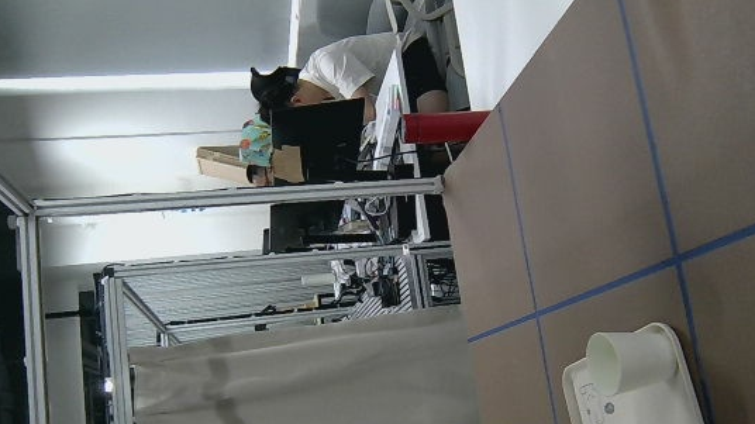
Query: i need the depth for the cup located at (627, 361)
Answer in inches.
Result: 29.1in.
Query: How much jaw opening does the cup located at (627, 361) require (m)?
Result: 0.066m.
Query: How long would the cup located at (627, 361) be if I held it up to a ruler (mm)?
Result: 101mm.
